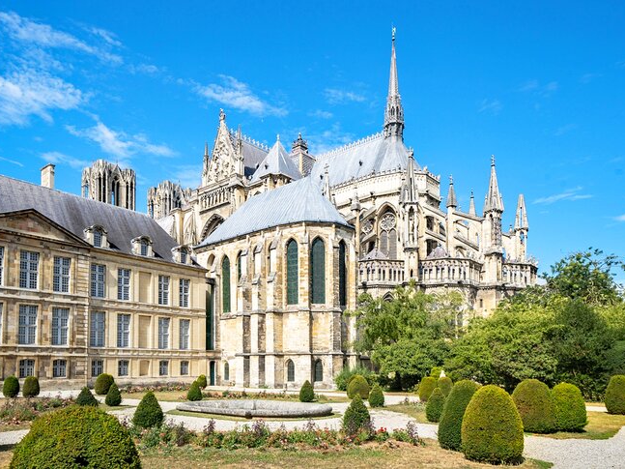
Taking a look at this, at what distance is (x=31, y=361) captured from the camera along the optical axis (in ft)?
115

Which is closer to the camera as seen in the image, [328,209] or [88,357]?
[88,357]

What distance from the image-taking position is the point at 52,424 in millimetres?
8923

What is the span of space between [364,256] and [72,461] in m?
47.0

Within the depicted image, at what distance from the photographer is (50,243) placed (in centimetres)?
3663

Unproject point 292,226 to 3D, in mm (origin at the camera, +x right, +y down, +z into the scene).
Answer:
(-1488, -568, 44963)

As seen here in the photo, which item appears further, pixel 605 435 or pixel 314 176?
pixel 314 176

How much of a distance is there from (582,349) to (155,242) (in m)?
30.0

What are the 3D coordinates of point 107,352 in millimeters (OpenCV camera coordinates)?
(-13336, 7674, 39854)

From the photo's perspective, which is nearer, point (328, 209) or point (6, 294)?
point (6, 294)

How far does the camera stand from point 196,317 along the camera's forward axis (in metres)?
47.1

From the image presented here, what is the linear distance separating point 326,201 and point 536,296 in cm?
1896

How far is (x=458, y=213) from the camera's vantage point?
58.1 m

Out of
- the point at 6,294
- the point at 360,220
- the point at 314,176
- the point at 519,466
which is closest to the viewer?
the point at 519,466

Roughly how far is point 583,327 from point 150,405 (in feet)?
76.8

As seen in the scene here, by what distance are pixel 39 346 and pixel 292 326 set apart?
649 inches

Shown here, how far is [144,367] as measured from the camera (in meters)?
42.5

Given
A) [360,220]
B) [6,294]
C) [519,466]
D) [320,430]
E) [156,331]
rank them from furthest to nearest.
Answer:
[360,220]
[156,331]
[6,294]
[320,430]
[519,466]

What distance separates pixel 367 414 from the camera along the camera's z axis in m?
18.2

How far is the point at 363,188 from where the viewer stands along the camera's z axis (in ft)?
213

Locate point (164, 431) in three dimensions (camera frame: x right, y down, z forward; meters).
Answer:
(-4.15, 5.54, 17.20)

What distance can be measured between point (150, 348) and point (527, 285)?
111ft

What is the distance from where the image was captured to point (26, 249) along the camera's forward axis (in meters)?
35.3
